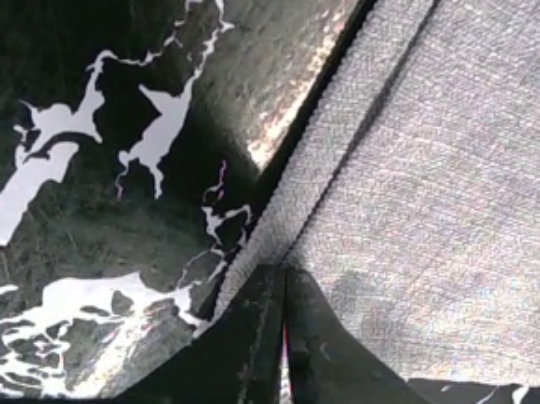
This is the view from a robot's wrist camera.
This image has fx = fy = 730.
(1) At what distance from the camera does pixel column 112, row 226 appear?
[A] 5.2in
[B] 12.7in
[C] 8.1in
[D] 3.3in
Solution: A
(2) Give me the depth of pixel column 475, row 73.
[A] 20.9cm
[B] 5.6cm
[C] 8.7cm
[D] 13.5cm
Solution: D
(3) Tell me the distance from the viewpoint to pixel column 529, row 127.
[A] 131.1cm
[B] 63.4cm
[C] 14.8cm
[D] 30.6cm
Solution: C
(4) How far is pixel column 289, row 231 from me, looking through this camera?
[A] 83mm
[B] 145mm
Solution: B
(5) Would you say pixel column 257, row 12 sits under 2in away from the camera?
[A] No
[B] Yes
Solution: A
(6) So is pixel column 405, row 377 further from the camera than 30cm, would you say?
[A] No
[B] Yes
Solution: A
